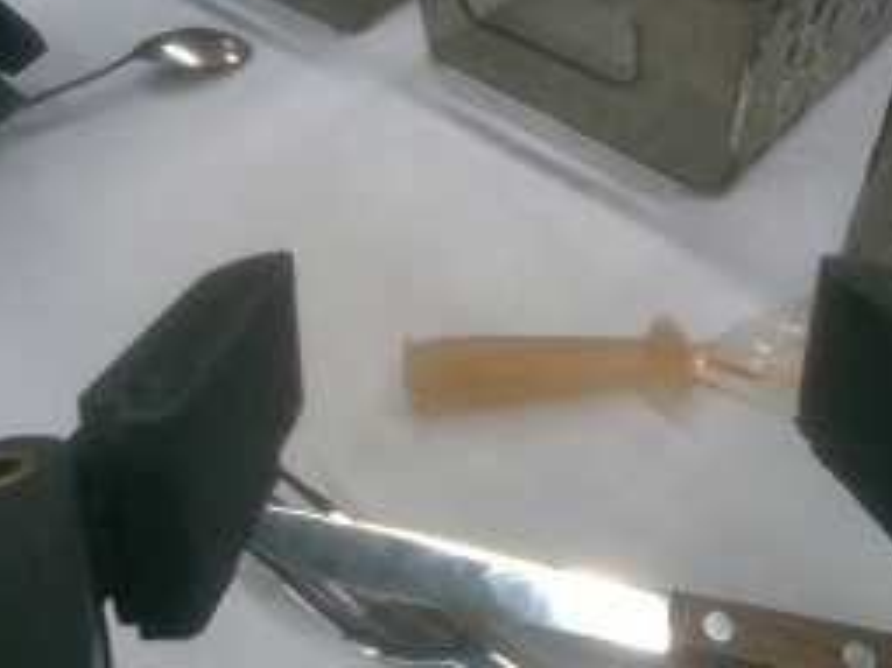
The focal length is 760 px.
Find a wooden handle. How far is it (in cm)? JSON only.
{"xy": [473, 368], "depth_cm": 20.6}
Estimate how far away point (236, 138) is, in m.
0.31
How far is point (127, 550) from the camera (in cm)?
6.7
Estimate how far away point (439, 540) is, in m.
0.17
